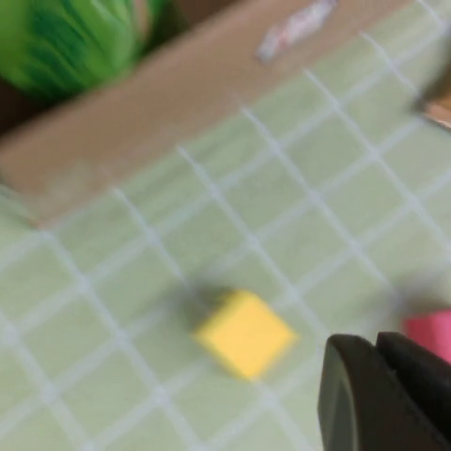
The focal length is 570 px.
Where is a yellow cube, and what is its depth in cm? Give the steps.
Pixel: (244, 333)
Opposite edges: (218, 308), (274, 362)
Apparent size = sqrt((274 - 218)^2 + (362 - 308)^2) = 78 px
Real size: about 4.0 cm
Distance from the camera = focal length * real size / apparent size = 570 * 4.0 / 78 = 29.2 cm
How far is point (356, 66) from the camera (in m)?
0.383
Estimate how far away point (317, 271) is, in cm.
34.9
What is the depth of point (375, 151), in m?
0.370
